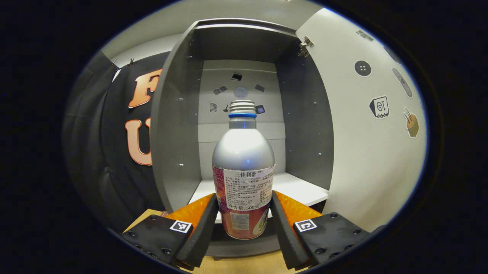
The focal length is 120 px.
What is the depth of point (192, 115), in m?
0.376
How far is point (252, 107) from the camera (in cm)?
11.3
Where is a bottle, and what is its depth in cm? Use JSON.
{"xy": [243, 171], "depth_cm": 9.4}
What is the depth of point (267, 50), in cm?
43.0
